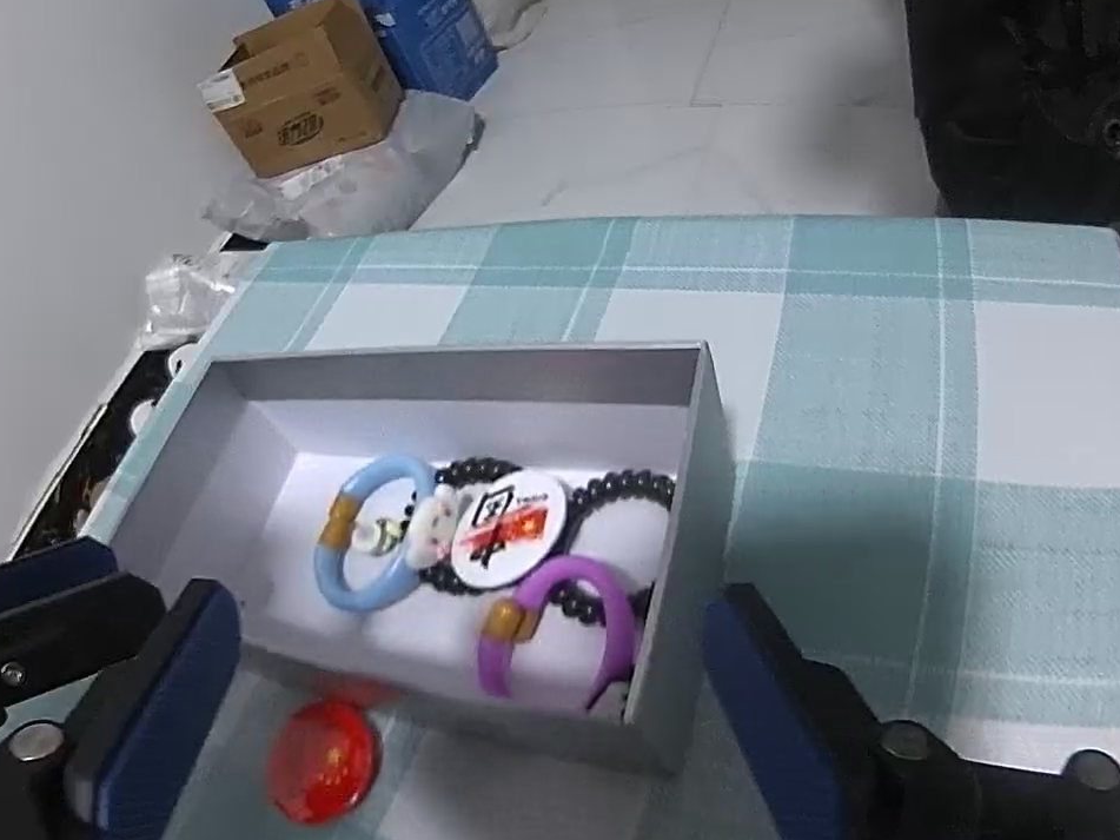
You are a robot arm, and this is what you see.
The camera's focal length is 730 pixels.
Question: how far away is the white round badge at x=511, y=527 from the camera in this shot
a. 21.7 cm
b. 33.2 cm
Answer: a

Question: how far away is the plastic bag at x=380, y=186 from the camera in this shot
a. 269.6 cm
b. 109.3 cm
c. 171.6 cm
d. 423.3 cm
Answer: b

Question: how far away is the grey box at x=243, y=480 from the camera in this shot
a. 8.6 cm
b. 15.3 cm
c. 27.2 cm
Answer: c

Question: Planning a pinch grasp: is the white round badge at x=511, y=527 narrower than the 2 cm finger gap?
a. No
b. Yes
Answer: a

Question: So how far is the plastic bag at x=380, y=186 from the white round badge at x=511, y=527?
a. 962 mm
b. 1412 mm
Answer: a

